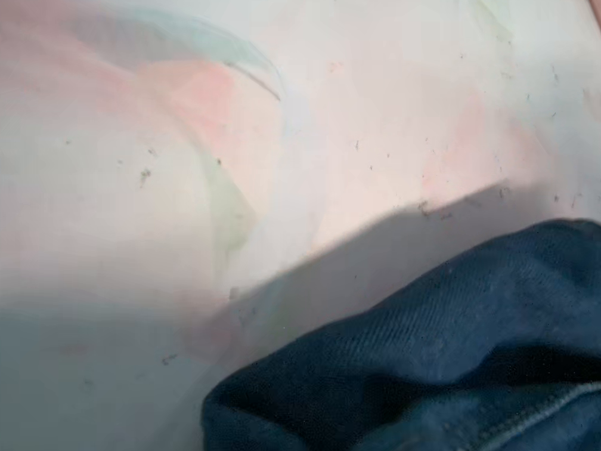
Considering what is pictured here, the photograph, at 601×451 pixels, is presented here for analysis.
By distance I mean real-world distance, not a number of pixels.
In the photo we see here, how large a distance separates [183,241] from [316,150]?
0.053m

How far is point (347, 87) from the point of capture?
15.4cm

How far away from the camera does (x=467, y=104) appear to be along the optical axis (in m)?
0.186

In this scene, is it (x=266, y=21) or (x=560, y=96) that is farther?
(x=560, y=96)

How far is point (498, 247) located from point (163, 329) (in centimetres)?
10.6

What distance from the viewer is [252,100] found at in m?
0.134

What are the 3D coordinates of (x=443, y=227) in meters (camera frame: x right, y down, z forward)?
(0.058, 0.001, 0.155)

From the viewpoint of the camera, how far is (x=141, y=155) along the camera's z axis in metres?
0.114

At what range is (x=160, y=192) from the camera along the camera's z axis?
0.113m

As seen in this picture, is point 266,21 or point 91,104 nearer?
point 91,104

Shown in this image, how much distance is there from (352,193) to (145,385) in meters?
0.082

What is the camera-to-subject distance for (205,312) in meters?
0.108

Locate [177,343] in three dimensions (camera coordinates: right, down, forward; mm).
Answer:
(-29, 28, 103)

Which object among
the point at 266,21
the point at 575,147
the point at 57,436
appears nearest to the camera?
the point at 57,436

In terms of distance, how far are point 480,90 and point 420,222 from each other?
8.6 cm

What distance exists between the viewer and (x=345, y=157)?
5.65 inches

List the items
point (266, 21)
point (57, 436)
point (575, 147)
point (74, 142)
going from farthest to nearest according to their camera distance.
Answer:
1. point (575, 147)
2. point (266, 21)
3. point (74, 142)
4. point (57, 436)

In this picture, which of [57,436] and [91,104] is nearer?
[57,436]

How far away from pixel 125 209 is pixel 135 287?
1.8cm

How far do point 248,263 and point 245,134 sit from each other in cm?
3.8

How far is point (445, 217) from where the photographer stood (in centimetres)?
15.6

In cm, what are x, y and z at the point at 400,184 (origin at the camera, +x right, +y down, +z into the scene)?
(3.9, -1.4, 15.1)

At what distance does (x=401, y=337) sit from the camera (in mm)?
105
